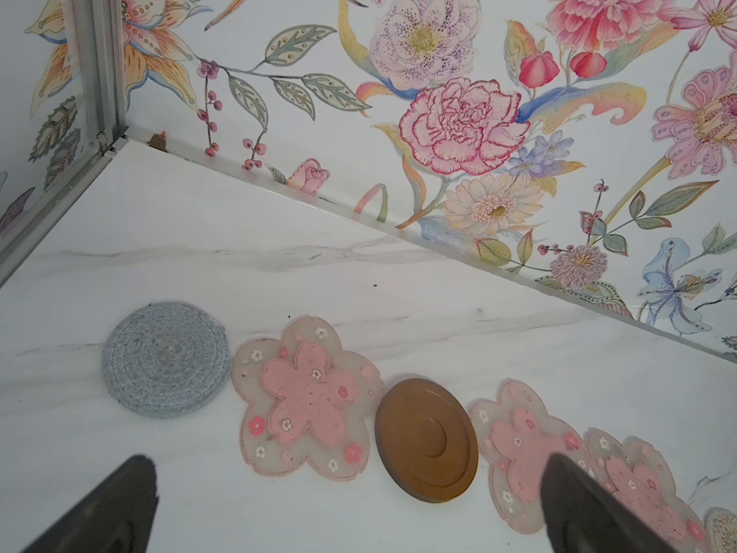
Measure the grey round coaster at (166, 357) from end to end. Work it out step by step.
True span ≈ 10.7 cm
Edge pixels: (166, 301), (166, 418)
Apparent span = 418 − 301 = 117 px
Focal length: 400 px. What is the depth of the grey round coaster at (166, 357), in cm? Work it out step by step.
Depth = focal length × true span ÷ apparent span = 400 × 10.7 ÷ 117 = 36.6 cm
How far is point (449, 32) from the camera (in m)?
0.45
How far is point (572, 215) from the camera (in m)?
0.59
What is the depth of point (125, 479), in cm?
8.3
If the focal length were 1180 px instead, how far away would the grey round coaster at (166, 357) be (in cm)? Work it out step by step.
Depth = focal length × true span ÷ apparent span = 1180 × 10.7 ÷ 117 = 107.9 cm
